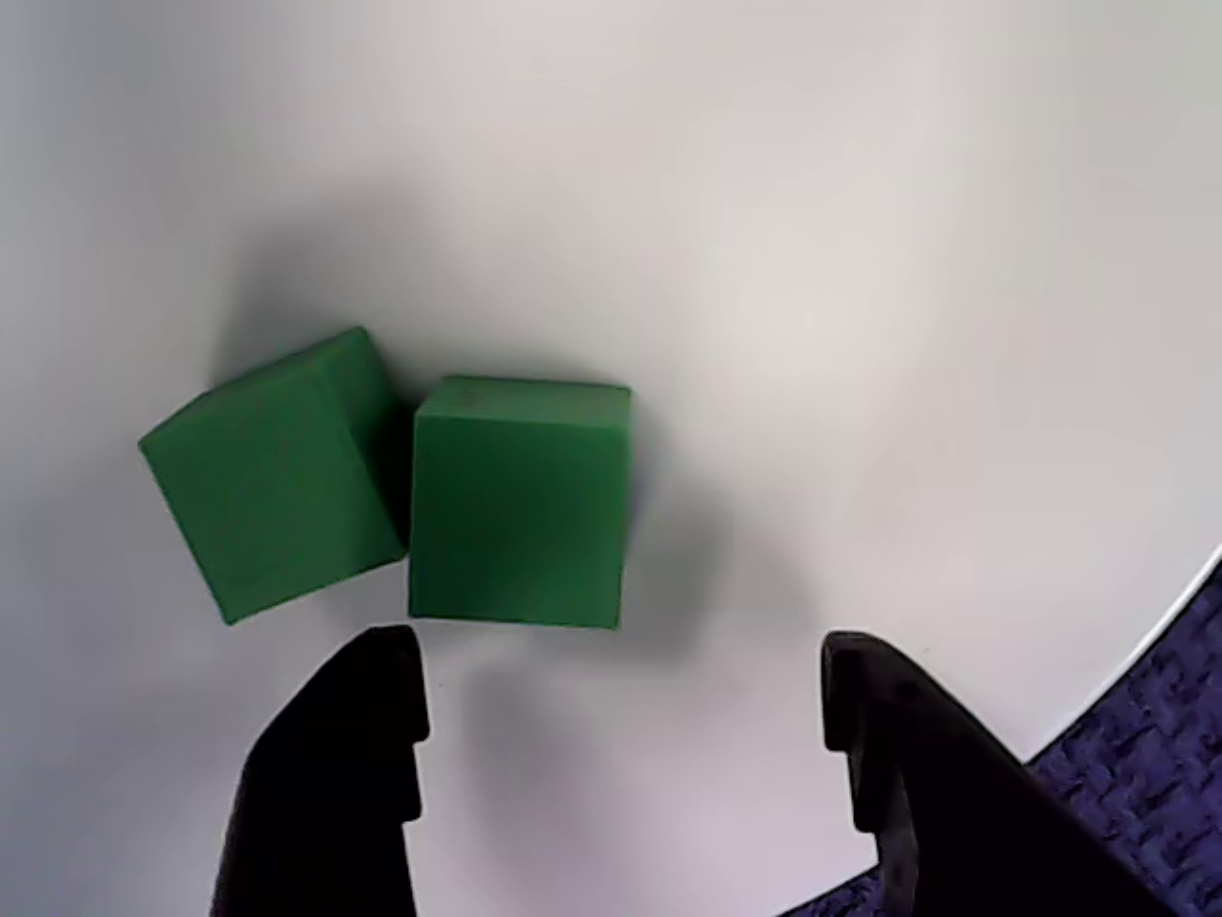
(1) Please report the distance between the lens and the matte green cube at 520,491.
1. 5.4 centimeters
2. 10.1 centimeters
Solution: 2
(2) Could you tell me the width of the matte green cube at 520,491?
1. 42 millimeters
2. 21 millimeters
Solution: 2
